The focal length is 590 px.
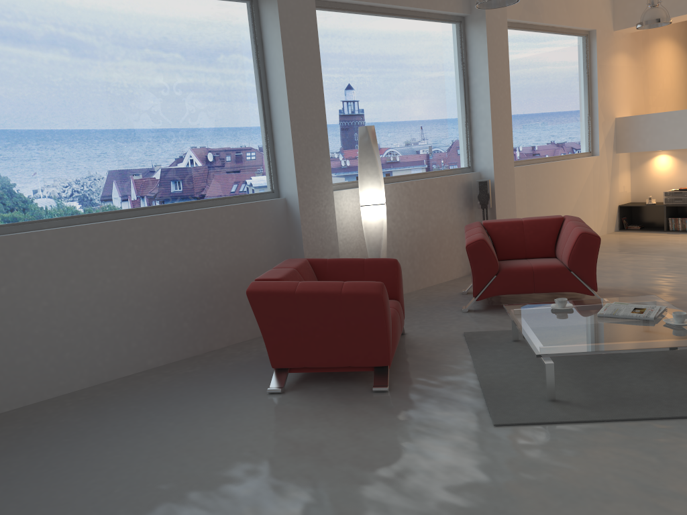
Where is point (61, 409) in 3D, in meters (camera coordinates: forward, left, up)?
(4.05, 1.92, -1.03)

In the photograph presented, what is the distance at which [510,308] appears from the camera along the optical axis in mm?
4392

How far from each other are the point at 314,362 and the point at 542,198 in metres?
5.15

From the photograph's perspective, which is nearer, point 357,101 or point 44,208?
point 44,208

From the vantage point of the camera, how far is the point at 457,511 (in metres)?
2.48

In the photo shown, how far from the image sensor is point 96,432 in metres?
3.62

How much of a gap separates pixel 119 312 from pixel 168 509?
2188 millimetres

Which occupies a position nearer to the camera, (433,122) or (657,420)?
(657,420)

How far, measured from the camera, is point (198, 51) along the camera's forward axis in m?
4.94

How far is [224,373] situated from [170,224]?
4.18 ft

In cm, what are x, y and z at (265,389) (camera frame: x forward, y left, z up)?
(406, 53, -90)

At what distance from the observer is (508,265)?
18.0 feet

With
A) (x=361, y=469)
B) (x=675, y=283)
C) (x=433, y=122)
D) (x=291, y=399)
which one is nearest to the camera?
(x=361, y=469)

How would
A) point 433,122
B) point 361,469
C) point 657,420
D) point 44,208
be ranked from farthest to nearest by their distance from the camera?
point 433,122 > point 44,208 > point 657,420 > point 361,469

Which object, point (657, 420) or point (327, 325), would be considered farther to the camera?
point (327, 325)

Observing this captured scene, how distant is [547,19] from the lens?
7.79 metres

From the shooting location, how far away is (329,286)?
389cm

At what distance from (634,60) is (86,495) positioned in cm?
964

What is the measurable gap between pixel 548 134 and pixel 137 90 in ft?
18.7

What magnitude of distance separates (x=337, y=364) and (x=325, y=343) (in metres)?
0.16

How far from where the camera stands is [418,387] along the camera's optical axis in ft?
12.6

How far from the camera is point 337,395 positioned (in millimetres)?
3824

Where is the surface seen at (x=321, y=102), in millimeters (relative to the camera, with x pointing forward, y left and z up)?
(5360, 196, 1399)
